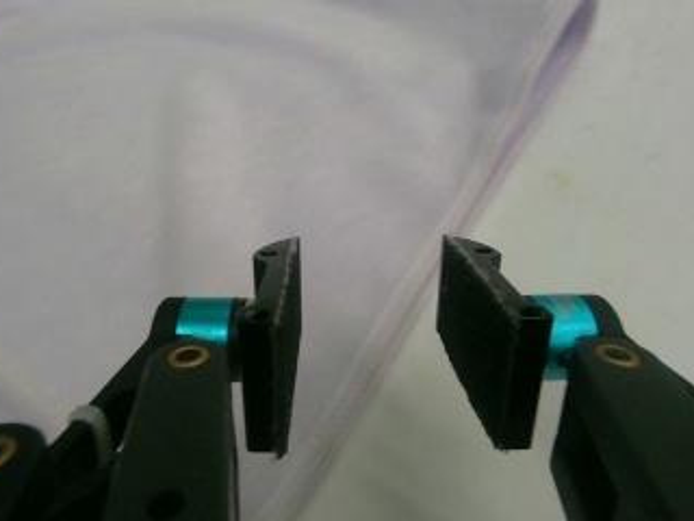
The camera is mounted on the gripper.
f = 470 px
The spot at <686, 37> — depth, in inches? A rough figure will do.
9 inches

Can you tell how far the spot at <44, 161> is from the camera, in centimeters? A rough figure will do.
22 centimeters

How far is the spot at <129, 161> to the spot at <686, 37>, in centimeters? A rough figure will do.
26 centimeters

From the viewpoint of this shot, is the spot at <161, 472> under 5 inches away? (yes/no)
Yes

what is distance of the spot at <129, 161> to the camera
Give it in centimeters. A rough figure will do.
21 centimeters

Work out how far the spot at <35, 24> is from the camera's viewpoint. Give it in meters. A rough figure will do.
0.31 meters

